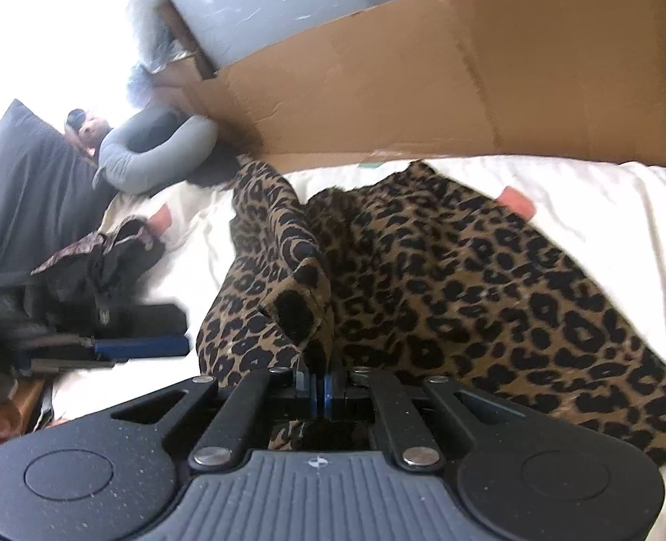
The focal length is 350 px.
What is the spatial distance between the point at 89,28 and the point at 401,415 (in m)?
0.980

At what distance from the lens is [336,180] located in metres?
0.489

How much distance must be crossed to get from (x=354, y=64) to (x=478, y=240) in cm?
30.9

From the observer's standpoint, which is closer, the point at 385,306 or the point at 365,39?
the point at 385,306

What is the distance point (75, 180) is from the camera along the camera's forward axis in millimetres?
638

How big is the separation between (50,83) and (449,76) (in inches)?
37.30

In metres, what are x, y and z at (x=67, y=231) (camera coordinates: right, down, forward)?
(-0.600, -0.088, 0.630)

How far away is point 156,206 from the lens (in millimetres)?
609

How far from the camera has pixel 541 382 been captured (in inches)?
7.33

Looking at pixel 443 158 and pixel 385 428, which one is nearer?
pixel 385 428

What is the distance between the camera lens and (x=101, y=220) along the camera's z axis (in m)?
0.678

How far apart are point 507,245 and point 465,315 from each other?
0.261 feet

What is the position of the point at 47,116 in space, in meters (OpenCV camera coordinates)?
(-0.734, -0.399, 0.619)

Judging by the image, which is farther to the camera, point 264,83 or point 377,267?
point 264,83

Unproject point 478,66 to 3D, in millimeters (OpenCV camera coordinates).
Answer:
(156, -215, 305)

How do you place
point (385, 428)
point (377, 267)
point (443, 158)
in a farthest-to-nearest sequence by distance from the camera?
point (443, 158), point (377, 267), point (385, 428)

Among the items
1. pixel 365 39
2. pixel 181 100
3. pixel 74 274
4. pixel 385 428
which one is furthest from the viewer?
pixel 181 100

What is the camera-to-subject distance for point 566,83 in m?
0.251

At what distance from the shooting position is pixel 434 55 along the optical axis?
333 millimetres

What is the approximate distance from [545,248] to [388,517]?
0.887 feet

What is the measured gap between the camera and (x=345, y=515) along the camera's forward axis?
0.141 feet

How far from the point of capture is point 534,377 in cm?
19.2

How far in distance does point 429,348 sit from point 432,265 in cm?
7.2
